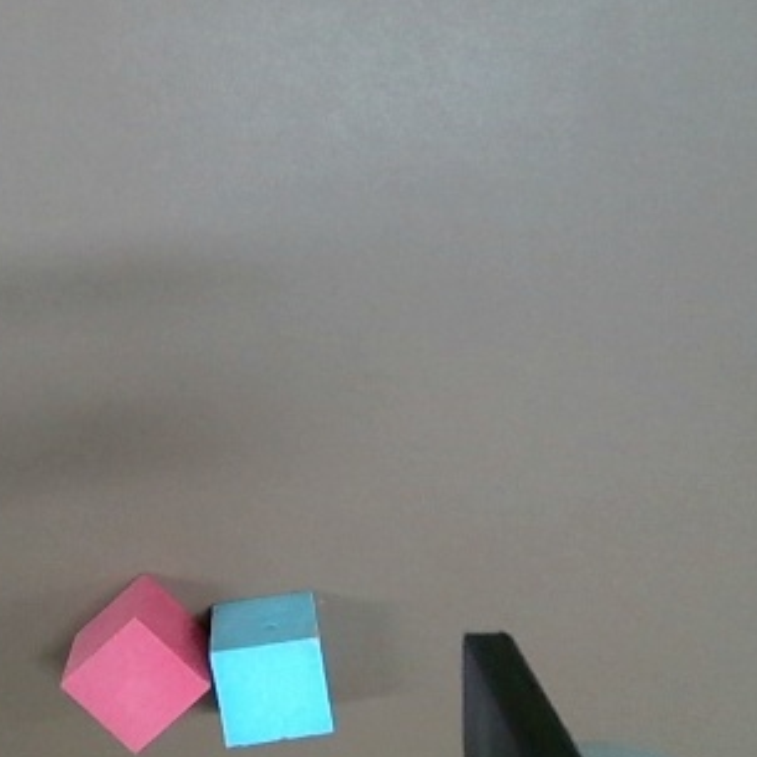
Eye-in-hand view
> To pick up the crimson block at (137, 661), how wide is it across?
7.6 cm
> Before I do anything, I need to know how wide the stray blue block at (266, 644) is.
6.0 cm
